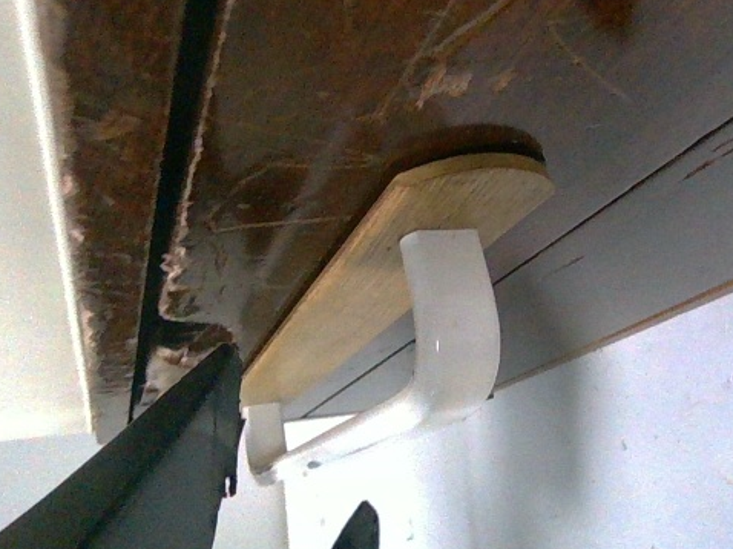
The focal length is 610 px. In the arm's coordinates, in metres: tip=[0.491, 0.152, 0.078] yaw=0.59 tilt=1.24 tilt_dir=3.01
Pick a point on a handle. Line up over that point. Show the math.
Handle: pixel (453, 327)
Going straight down, the gripper lands at: (462, 348)
Gap right in the picture ≈ 0.006 m
Gap up in the picture ≈ 0.004 m
Picture right, in the arm's axes = (cos(yaw), sin(yaw)) = (cos(0.59), sin(0.59)) = (0.831, 0.556)
Picture up, in the arm's axes = (-sin(yaw), cos(yaw)) = (-0.556, 0.831)
Move = gap right * picture right + gap up * picture up = 0.006 * (0.831, 0.556) + 0.004 * (-0.556, 0.831) = (0.003, 0.007) m
Goal = tip + move = (0.491, 0.152) + (0.003, 0.007) = (0.494, 0.159) m
Length of the move = sqrt(0.003^2 + 0.007^2) = 0.008 m
Lined up already (within 0.02 m)? 0.008 < 0.02, so yes
